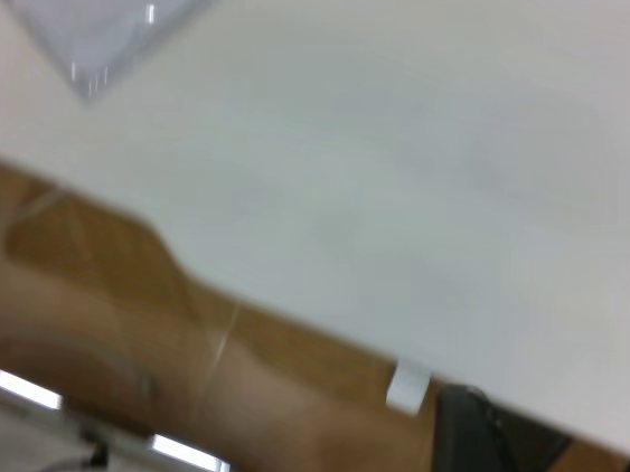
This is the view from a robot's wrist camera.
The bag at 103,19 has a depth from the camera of 477 millimeters.
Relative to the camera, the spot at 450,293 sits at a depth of 447 millimeters.
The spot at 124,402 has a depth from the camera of 1202 millimeters.
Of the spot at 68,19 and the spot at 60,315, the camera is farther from the spot at 60,315.
